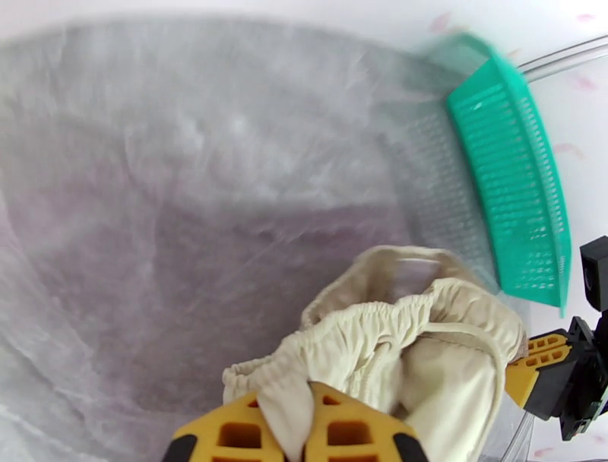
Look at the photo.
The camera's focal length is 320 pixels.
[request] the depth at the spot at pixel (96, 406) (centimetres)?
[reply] That's 11.1 centimetres.
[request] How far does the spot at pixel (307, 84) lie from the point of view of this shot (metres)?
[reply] That's 0.216 metres.
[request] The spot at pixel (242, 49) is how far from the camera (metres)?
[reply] Somewhere near 0.188 metres.
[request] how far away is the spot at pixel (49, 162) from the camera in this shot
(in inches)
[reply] Around 4.5 inches.
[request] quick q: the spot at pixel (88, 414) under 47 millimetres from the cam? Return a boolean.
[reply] false
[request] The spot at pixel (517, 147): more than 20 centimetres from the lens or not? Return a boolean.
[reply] true
